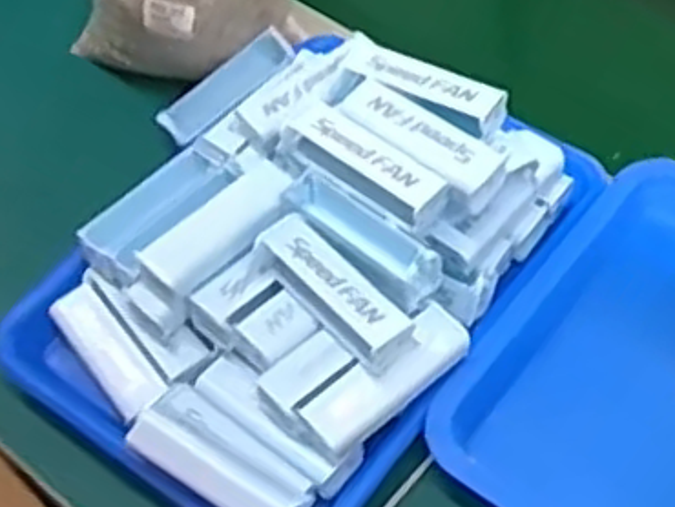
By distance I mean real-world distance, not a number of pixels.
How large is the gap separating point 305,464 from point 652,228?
26.5 cm

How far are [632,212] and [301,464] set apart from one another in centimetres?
26.4

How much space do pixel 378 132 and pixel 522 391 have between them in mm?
174

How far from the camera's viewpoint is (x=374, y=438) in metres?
0.612

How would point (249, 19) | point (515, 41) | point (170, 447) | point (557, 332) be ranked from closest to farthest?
point (170, 447)
point (557, 332)
point (249, 19)
point (515, 41)

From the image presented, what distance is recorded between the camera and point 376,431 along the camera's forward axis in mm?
612

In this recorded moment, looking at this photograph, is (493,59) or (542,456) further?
(493,59)

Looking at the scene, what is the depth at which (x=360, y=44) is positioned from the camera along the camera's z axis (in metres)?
0.690

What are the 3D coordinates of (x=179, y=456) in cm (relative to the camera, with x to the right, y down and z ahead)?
(-8.4, 10.8, 58.4)

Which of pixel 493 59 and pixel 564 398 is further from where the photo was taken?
pixel 493 59

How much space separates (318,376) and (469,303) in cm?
10.6

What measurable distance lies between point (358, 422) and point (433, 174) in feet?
0.475

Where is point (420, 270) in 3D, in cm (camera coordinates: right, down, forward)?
(4.6, 1.0, 60.3)

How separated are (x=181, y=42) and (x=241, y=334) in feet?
0.788

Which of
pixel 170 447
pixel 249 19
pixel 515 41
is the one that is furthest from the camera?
pixel 515 41

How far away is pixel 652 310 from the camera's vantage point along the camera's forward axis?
660 millimetres

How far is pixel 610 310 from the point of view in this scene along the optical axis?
661 mm

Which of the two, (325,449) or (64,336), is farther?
(64,336)

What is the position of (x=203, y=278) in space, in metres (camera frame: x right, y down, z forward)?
(-0.077, 0.014, 0.631)

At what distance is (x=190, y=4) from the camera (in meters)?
0.743

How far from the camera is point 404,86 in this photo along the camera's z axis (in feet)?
2.131

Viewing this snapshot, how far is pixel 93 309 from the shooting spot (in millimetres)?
689

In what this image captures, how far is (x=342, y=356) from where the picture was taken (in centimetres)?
61.4
